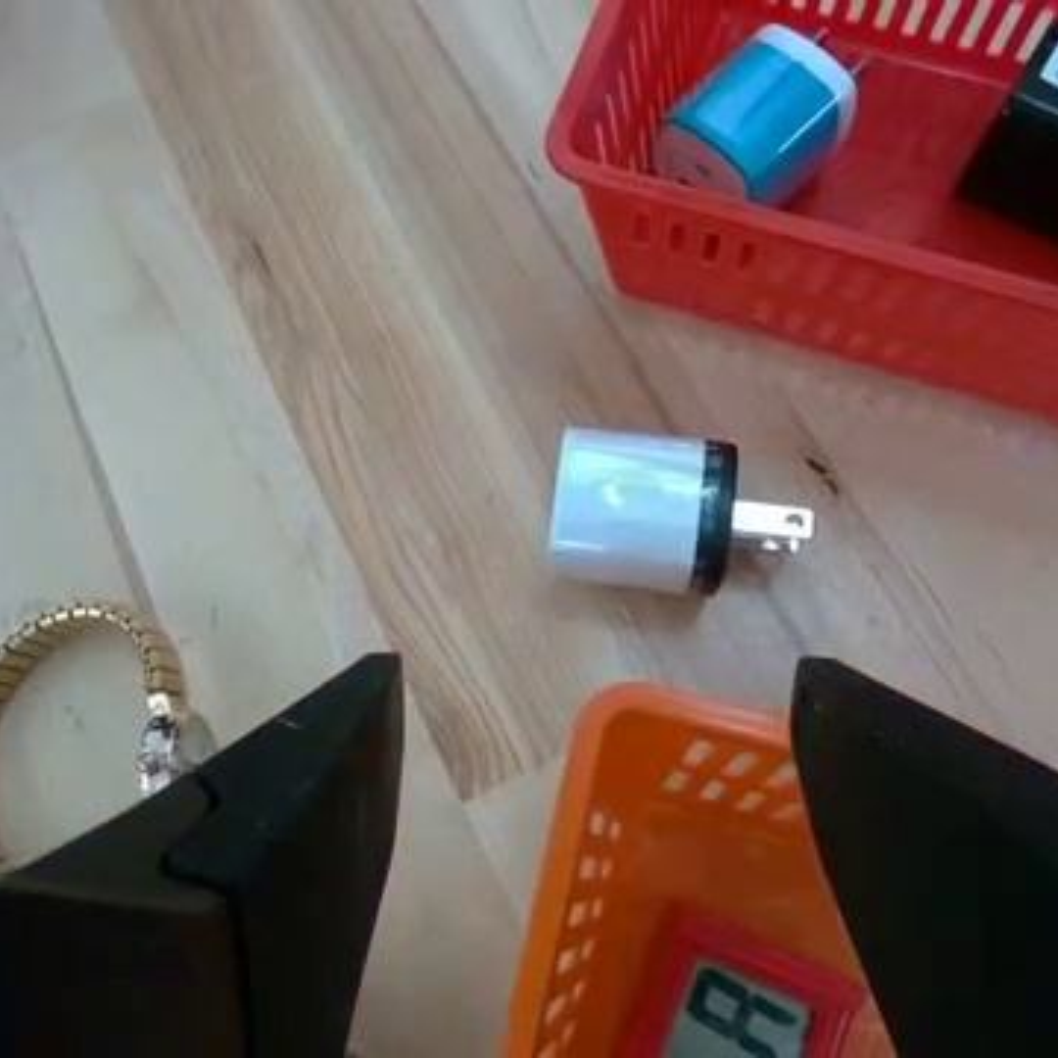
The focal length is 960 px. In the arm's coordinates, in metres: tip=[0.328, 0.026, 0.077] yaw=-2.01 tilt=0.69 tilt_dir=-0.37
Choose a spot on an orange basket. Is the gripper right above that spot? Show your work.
Orange basket: pixel (680, 821)
Where the gripper would land: (591, 729)
Offset right in the picture ≈ 0.019 m
Offset up in the picture ≈ -0.011 m
Picture right, in the arm's axes = (cos(yaw), sin(yaw)) = (cos(-2.01), sin(-2.01)) = (-0.425, -0.905)
Picture up, in the arm's axes = (-sin(yaw), cos(yaw)) = (0.905, -0.425)
Move = offset right × picture right + offset up × picture up = 0.019 × (-0.425, -0.905) + (-0.011) × (0.905, -0.425) = (-0.018, -0.013) m
Target = tip + move = (0.328, 0.026) + (-0.018, -0.013) = (0.310, 0.013) m
Length of the move = √((-0.018)² + (-0.013)²) = 0.022 m
Lined up (within 0.02 m)? 0.022 ≥ 0.02, so no
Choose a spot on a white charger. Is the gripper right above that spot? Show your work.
White charger: pixel (648, 527)
Where the gripper would land: (591, 729)
Offset right in the picture ≈ 0.013 m
Offset up in the picture ≈ 0.041 m
Picture right, in the arm's axes = (cos(yaw), sin(yaw)) = (cos(-2.01), sin(-2.01)) = (-0.425, -0.905)
Picture up, in the arm's axes = (-sin(yaw), cos(yaw)) = (0.905, -0.425)
Move = offset right × picture right + offset up × picture up = 0.013 × (-0.425, -0.905) + 0.041 × (0.905, -0.425) = (0.032, -0.029) m
Target = tip + move = (0.328, 0.026) + (0.032, -0.029) = (0.360, -0.003) m
Length of the move = √(0.032² + (-0.029)²) = 0.043 m
Lined up (within 0.02 m)? 0.043 ≥ 0.02, so no
